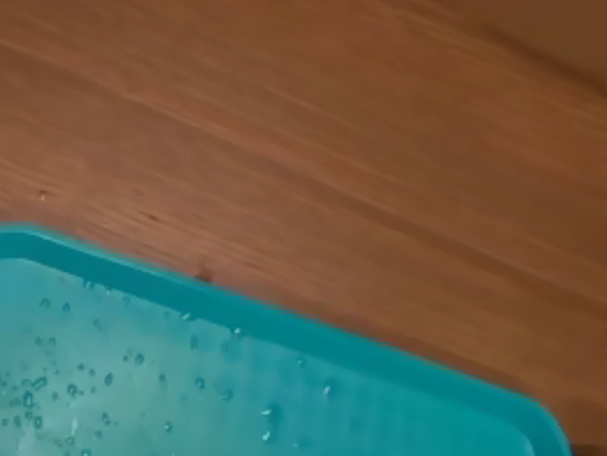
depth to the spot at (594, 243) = 59.2 cm
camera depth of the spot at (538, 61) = 59.9 cm
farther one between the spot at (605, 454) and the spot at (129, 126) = the spot at (605, 454)
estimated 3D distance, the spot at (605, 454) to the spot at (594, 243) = 14.7 cm
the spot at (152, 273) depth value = 38.7 cm
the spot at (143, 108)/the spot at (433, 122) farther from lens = the spot at (433, 122)
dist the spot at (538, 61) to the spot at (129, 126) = 32.6 cm
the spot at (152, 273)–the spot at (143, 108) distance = 9.7 cm
